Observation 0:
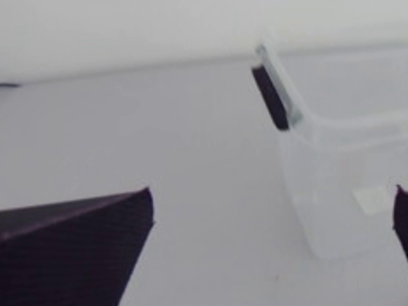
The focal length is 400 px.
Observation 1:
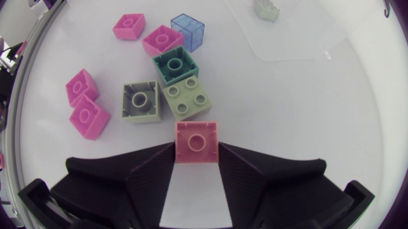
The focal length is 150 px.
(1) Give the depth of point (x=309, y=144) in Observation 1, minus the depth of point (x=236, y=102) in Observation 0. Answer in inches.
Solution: -19.2 inches
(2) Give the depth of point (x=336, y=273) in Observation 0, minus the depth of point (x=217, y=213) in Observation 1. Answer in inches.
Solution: 9.9 inches
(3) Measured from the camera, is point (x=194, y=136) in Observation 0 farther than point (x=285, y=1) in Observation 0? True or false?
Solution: false
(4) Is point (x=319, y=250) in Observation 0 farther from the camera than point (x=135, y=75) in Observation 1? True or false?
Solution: true
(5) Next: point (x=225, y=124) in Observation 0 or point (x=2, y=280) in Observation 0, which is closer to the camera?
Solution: point (x=2, y=280) in Observation 0
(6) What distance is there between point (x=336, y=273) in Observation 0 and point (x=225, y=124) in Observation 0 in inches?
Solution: 11.2 inches
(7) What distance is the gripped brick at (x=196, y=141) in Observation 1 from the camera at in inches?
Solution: 5.2 inches
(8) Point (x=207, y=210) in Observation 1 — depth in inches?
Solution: 4.2 inches
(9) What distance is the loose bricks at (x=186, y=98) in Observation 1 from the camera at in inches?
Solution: 4.6 inches
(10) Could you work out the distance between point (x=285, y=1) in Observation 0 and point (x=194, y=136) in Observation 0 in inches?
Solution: 12.7 inches
